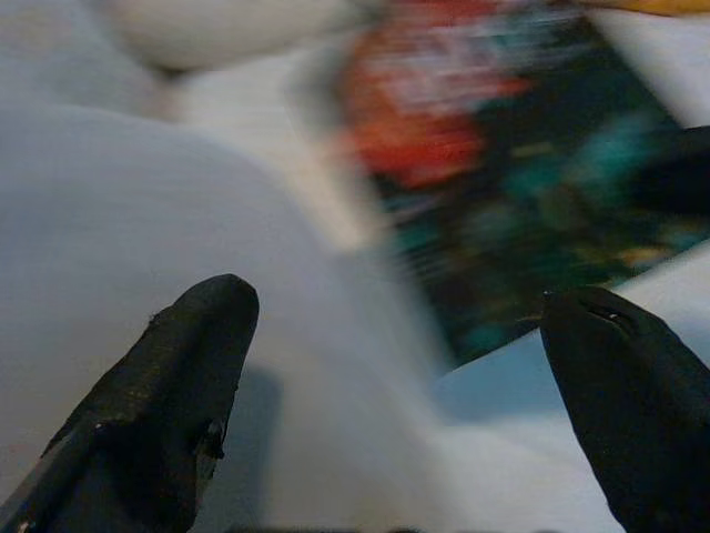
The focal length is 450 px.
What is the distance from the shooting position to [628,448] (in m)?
0.073

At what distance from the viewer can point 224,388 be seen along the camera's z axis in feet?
0.275

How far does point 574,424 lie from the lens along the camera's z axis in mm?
86

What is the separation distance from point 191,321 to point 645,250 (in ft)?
0.595

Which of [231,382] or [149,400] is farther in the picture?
[231,382]

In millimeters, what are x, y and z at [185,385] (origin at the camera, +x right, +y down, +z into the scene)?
(-26, 18, 69)

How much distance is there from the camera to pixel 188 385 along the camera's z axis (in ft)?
0.228

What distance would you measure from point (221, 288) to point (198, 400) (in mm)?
25

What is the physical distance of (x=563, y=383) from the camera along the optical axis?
9.2cm

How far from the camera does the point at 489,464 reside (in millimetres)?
259

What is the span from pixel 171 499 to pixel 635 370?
0.245 feet

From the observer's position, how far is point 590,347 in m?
0.085

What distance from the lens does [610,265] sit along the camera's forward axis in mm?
186

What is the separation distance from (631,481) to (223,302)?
7.5cm

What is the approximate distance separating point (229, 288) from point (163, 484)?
0.127ft

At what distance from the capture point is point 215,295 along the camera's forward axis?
0.086m

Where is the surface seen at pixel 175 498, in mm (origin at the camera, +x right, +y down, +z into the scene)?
(-28, 35, 68)

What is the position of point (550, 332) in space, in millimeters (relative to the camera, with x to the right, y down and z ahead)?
(42, 14, 100)

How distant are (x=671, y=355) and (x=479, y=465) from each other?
0.215m
